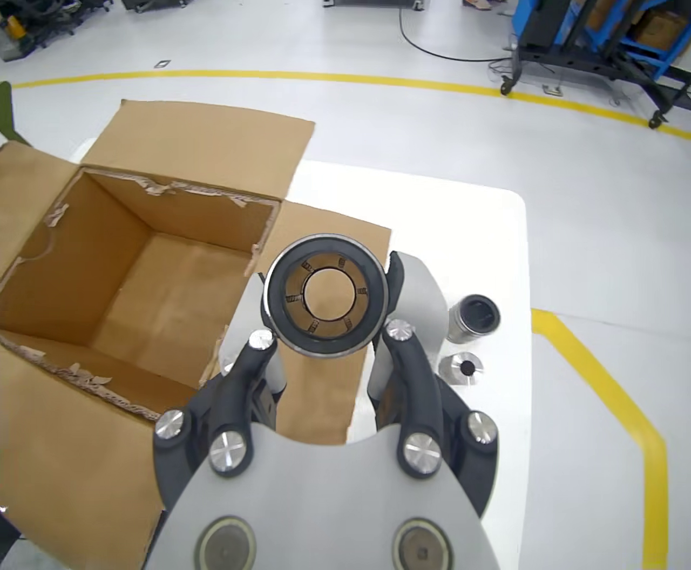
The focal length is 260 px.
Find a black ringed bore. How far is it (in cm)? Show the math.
Position in the image: (327, 333)
Edge pixels: (262, 296), (388, 296)
Apparent size = 388 − 262 = 126 px
Physical size ≈ 4.7 cm
Distance from the camera = focal length × physical size ÷ apparent size = 260 × 4.7 ÷ 126 = 9.7 cm
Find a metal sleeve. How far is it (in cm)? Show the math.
Position in the image: (284, 293)
Edge pixels: (263, 289), (388, 302)
Apparent size = √((388 − 263)² + (302 − 289)²) = 126 px
Physical size ≈ 4.7 cm
Distance from the camera = focal length × physical size ÷ apparent size = 260 × 4.7 ÷ 126 = 9.7 cm
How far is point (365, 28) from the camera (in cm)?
202.1
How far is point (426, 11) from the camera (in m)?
2.067
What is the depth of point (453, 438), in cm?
6.9
